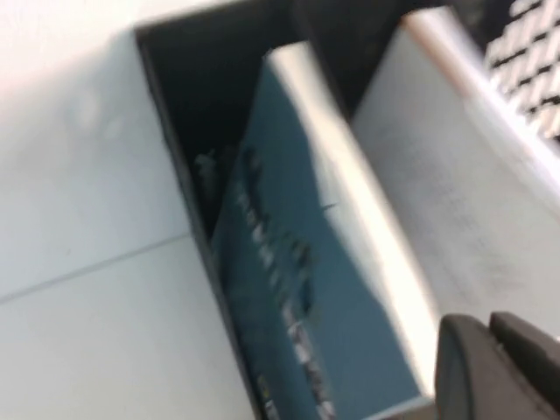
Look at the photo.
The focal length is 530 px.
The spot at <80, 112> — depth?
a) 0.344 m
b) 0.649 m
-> a
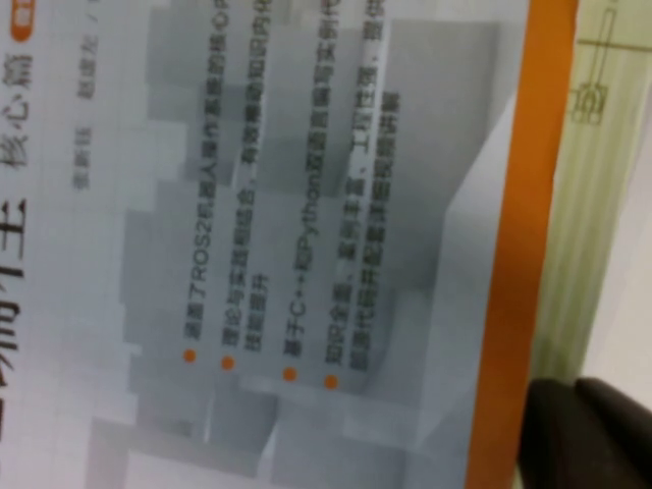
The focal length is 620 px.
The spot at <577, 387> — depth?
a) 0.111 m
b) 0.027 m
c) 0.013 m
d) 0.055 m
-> a
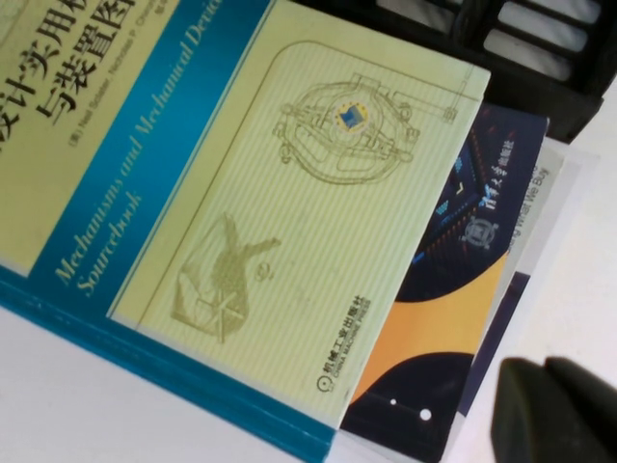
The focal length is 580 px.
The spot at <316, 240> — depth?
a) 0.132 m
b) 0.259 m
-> b
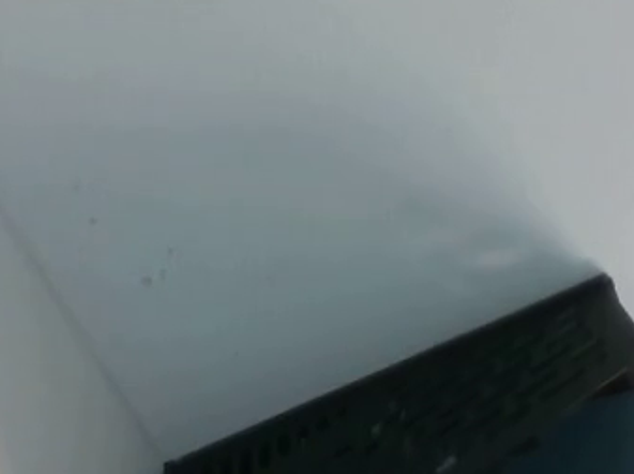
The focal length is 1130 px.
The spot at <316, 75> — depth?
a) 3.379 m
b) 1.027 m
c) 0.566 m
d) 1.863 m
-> c
